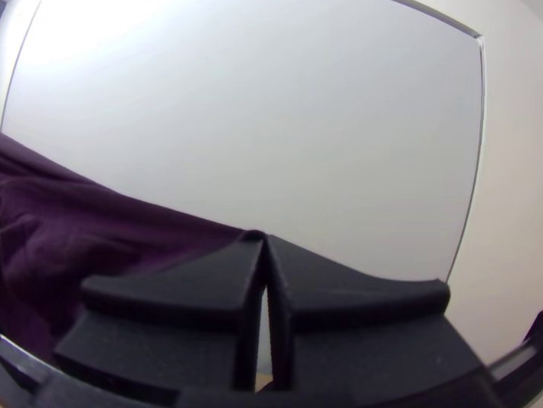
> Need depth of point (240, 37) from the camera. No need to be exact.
0.50 m.
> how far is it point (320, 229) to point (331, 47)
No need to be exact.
0.40 m.
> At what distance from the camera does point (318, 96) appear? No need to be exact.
0.51 m.
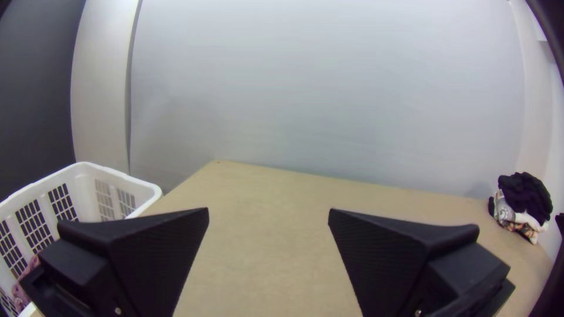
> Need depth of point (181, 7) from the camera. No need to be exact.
0.45 m.
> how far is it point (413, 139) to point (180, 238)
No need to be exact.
0.65 m.
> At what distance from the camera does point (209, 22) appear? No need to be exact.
0.47 m.
